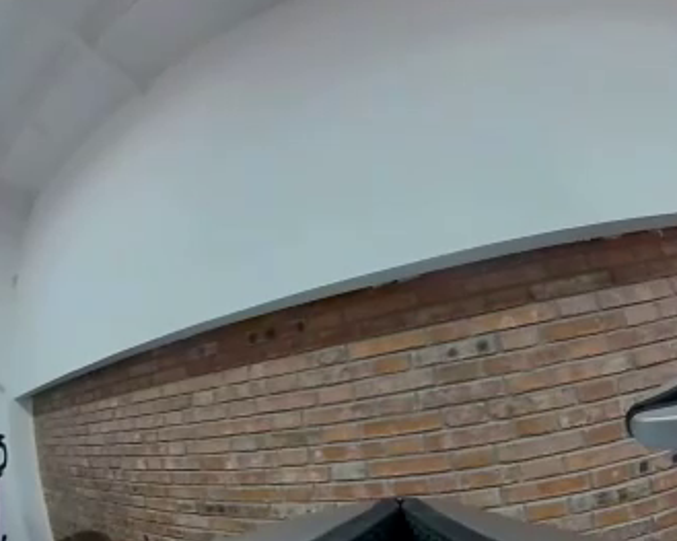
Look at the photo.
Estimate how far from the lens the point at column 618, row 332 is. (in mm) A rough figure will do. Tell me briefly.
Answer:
About 625 mm from the camera.
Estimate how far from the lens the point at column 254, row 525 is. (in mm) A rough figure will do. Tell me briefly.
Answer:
About 864 mm from the camera.
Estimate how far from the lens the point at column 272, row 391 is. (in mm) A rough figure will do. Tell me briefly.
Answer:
About 990 mm from the camera.
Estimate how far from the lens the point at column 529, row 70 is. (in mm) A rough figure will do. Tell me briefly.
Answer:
About 834 mm from the camera.
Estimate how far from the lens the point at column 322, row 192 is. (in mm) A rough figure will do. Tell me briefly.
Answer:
About 966 mm from the camera.
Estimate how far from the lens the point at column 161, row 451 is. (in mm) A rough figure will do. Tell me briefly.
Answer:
About 1134 mm from the camera.
